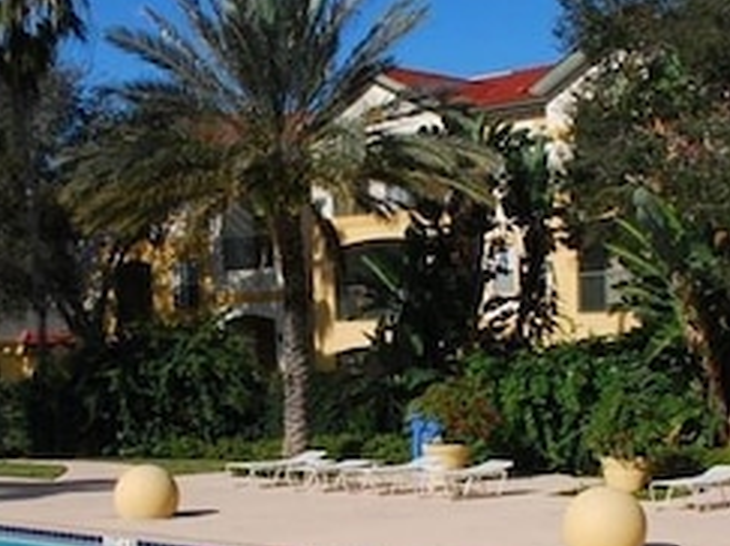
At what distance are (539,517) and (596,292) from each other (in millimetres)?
14923

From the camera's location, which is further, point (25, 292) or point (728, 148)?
point (25, 292)

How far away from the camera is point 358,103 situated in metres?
27.0

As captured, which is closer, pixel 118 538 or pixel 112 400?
pixel 118 538

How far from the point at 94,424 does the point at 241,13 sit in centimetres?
1057

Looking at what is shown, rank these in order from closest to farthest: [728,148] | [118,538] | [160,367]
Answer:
[118,538], [728,148], [160,367]

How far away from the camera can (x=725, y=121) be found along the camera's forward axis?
74.4ft

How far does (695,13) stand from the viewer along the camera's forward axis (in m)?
22.6

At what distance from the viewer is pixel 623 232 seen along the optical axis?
2537 cm

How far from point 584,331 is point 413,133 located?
893 cm

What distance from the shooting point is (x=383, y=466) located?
23.4 metres

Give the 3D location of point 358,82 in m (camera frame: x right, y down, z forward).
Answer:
(-0.12, -3.31, 25.14)

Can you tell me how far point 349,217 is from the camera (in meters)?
36.8

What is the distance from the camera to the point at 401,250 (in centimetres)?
2870

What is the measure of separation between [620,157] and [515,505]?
6.89 metres

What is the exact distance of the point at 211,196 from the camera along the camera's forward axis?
25.1 meters

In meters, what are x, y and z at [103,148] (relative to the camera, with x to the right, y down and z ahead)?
(-4.67, -2.21, 25.45)

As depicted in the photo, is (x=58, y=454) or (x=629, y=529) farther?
(x=58, y=454)

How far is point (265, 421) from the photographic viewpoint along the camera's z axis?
1175 inches

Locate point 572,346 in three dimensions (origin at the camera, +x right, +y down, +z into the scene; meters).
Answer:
(3.72, 1.34, 25.74)

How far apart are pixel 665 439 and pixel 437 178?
597 centimetres

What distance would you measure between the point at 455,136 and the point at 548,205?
7.39ft

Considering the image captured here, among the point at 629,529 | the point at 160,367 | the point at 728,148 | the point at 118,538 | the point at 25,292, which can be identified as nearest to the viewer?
the point at 629,529
